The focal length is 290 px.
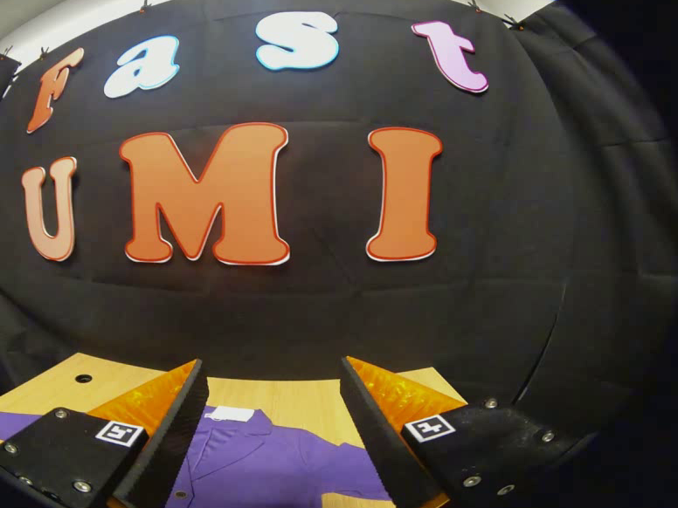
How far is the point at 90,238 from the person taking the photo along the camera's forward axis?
17.53 inches

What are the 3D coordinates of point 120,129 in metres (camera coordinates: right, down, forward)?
(-0.441, -0.304, 0.401)

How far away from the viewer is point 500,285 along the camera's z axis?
2.127 ft

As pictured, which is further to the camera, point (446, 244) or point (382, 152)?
point (446, 244)

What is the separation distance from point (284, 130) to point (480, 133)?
0.433 m

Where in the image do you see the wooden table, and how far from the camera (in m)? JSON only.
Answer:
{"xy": [309, 399], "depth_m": 0.577}

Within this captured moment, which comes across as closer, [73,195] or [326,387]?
[73,195]

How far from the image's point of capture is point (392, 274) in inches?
23.09

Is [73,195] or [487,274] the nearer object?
[73,195]

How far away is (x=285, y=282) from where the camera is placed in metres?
0.550

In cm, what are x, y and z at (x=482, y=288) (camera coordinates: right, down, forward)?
(37.2, 9.9, 64.5)

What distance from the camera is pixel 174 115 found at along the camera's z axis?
0.417m

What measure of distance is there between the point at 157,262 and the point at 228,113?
371 mm

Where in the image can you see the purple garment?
(257, 479)

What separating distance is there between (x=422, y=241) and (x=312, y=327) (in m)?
0.314

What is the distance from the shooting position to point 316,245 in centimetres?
53.3

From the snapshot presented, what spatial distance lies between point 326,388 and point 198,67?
2.910 ft

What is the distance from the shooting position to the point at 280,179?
480 mm

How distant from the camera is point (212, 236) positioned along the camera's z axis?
0.490 meters
